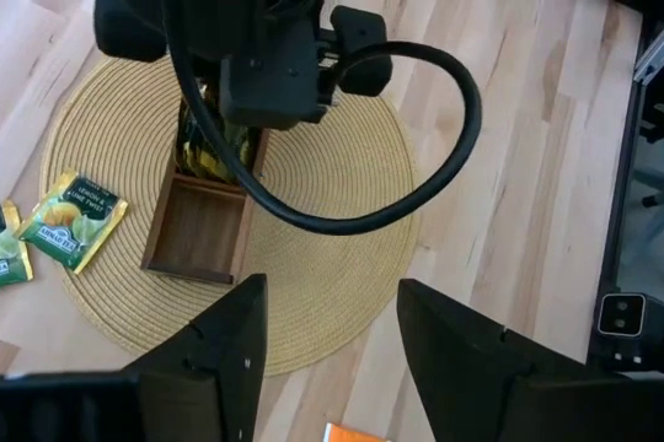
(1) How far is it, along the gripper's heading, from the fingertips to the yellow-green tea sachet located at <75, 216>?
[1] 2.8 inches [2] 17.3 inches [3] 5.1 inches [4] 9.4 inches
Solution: 4
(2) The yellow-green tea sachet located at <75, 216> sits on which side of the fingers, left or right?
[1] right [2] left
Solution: 2
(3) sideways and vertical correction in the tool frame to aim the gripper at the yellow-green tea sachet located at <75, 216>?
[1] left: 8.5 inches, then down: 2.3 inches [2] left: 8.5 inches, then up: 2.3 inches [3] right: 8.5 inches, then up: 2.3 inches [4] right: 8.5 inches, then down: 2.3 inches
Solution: 1
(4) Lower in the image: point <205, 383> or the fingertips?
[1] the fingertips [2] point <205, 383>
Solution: 2
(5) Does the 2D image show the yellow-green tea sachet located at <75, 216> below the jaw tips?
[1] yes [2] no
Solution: 2
